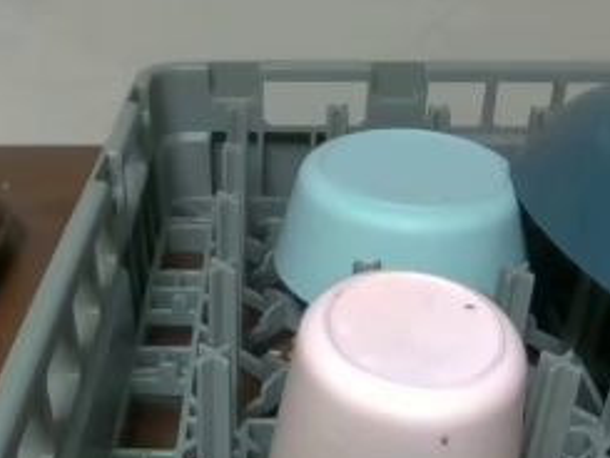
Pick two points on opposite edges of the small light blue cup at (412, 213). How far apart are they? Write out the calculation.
Actual size: about 9.5 cm
Opposite edges: (285, 218), (517, 209)
Size in the image = sqrt((517 - 285)^2 + (218 - 209)^2) = 232 px
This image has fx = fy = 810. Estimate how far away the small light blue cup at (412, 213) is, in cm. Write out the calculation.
Depth = focal length * actual size / size in the image = 810 * 9.5 / 232 = 33.2 cm
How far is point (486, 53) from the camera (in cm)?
57.5
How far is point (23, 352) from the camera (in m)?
0.236
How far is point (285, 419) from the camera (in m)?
0.213
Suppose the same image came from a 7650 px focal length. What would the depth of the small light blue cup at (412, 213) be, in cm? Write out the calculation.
Depth = focal length * actual size / size in the image = 7650 * 9.5 / 232 = 313.3 cm
